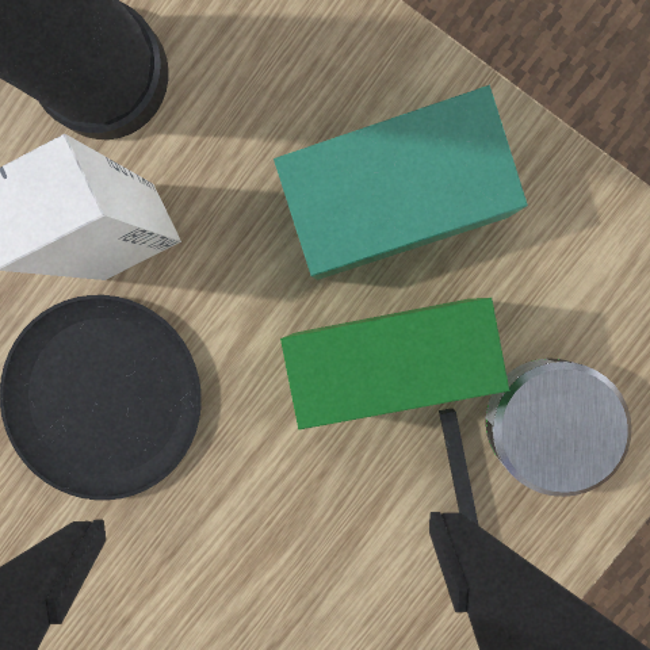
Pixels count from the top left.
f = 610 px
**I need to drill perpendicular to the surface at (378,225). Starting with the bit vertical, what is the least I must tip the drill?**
0°

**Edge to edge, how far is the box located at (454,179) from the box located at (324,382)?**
32 mm

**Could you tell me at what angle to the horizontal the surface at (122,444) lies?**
0°

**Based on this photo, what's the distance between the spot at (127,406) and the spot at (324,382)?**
163 mm

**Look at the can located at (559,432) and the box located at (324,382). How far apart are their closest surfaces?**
11 mm

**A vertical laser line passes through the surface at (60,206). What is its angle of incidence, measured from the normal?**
0°

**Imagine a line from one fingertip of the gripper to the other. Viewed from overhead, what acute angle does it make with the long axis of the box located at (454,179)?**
17°

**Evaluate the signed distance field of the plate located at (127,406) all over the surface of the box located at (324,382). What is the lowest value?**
69 mm

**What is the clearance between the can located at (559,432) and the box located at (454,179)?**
96 mm

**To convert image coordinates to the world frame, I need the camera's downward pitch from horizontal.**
86°

